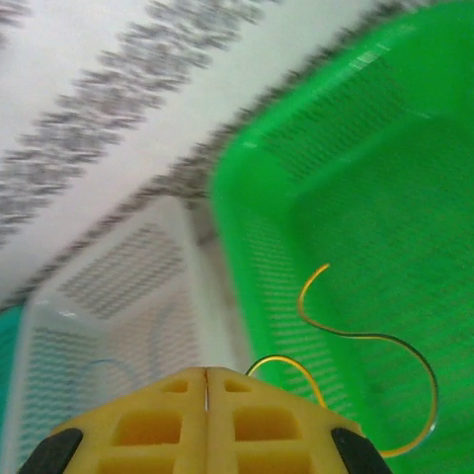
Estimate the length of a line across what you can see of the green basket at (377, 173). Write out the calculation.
True size ≈ 32.3 cm
Edges: (364, 40), (364, 428)
Size in the image = 428 - 40 = 388 px
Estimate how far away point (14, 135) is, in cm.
38.2
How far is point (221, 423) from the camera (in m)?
0.065
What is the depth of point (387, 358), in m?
0.305
